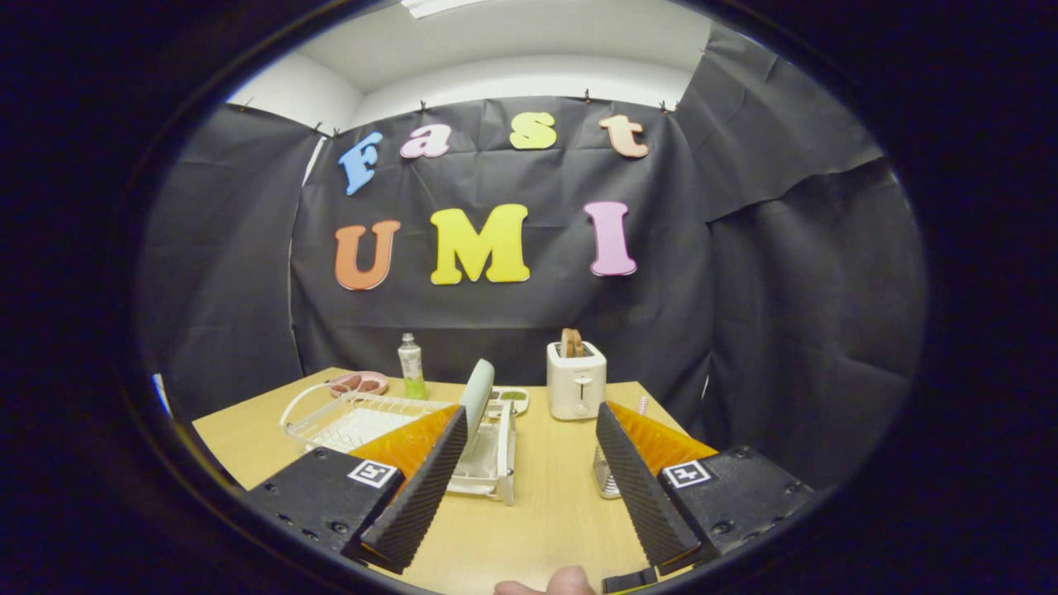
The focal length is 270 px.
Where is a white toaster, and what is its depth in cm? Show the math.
Location: (574, 373)
Opposite edges: (547, 381), (605, 379)
Apparent size = √((605 - 547)² + (381 - 379)²) = 58 px
Real size ≈ 12.5 cm
Distance = focal length × real size / apparent size = 270 × 12.5 / 58 = 58.2 cm
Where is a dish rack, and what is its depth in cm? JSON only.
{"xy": [358, 416], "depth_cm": 46.6}
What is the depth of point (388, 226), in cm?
83.5
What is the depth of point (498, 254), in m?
0.866
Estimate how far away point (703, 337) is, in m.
0.873
